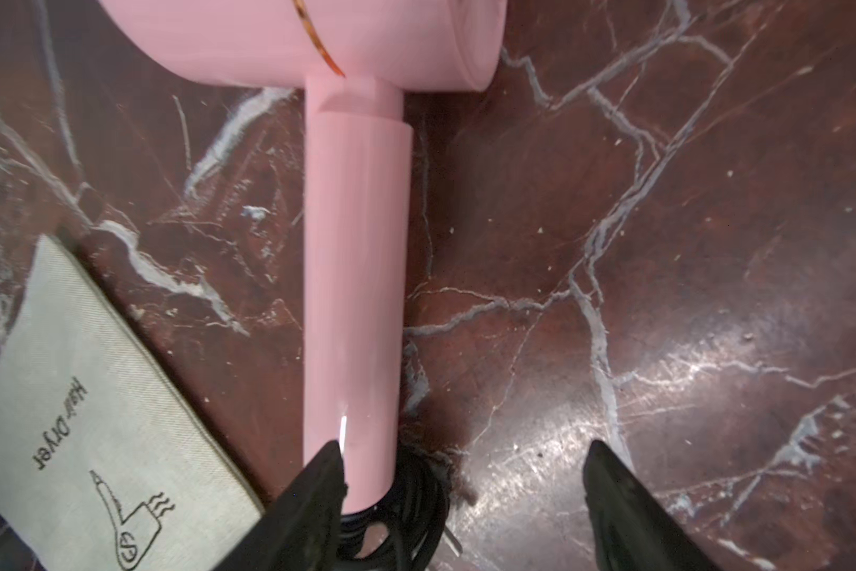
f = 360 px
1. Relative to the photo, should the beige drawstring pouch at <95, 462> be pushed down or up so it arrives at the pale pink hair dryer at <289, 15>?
up
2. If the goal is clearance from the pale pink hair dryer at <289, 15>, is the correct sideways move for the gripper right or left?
right
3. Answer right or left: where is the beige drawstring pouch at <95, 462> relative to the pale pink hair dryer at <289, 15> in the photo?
left
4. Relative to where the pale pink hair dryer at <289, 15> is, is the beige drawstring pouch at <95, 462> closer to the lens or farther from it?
farther
